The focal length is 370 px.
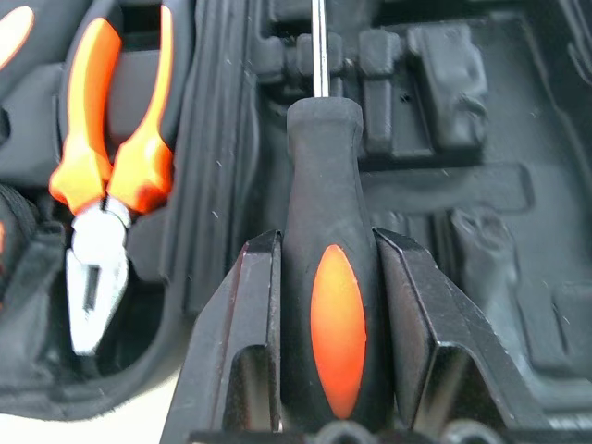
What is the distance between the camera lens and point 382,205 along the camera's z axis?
0.124 meters

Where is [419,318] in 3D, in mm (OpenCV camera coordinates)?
(21, 16, 61)

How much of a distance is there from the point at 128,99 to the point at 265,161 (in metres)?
0.066

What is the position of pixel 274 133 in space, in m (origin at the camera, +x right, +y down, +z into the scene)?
(-0.007, -0.032, 0.129)

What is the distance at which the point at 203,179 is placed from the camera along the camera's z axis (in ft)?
0.390

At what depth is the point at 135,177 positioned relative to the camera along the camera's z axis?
123mm

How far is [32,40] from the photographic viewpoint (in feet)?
0.503

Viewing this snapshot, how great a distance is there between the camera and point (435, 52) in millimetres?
133

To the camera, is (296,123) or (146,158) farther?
(146,158)

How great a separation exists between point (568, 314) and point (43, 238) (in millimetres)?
171

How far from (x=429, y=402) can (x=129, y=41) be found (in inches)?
7.00

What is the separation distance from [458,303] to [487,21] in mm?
136

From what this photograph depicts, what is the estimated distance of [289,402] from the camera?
0.069 m

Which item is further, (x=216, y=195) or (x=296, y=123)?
(x=216, y=195)

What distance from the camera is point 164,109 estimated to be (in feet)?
0.431

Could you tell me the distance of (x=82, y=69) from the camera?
140 mm

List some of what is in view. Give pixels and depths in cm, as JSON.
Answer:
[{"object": "screwdriver", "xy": [326, 231], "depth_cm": 7.8}]
